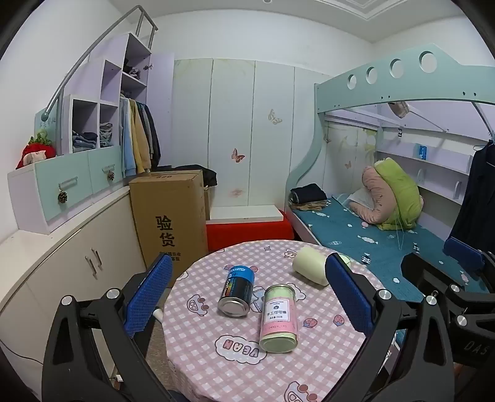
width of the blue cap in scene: 2.5 in.
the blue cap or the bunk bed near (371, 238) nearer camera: The blue cap.
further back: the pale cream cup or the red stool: The red stool.
